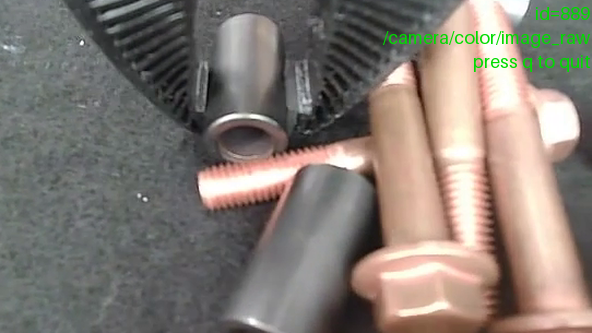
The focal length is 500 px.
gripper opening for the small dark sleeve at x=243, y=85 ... 1.9 cm
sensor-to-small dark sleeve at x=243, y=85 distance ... 11.9 cm
